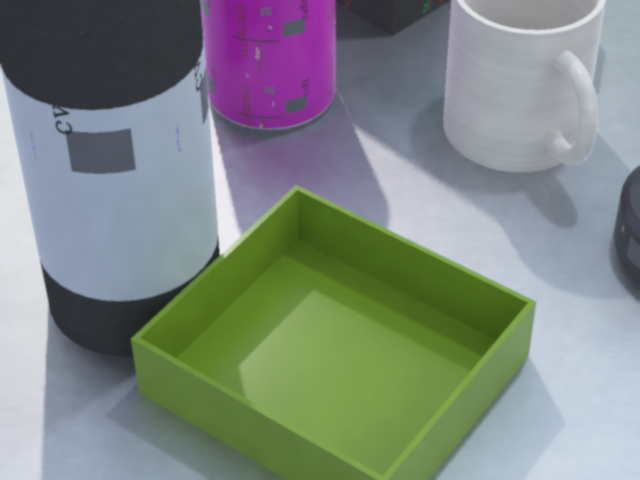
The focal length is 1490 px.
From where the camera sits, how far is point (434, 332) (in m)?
0.726

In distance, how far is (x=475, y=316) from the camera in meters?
0.721

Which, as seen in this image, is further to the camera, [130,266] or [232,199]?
[232,199]

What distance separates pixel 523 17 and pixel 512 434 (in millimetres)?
262

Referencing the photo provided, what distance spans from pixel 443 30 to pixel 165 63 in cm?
33.0

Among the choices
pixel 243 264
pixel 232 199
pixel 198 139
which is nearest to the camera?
pixel 198 139

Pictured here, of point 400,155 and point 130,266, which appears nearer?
point 130,266

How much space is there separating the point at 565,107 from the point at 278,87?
15.5cm

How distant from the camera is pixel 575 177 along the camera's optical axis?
0.809 meters

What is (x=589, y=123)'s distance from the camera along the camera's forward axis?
2.454 ft

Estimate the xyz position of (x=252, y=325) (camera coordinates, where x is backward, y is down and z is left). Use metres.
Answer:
(-0.730, 0.042, 0.033)

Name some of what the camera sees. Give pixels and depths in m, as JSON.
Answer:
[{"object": "mug", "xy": [522, 81], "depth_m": 0.768}]

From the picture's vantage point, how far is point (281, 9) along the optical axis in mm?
776

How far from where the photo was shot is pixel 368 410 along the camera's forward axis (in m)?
0.692

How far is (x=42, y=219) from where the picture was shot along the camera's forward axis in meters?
0.674

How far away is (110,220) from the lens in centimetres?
65.5

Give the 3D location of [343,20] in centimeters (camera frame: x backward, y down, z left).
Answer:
(-91.2, -13.5, -1.4)

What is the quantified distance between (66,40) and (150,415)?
19.5cm
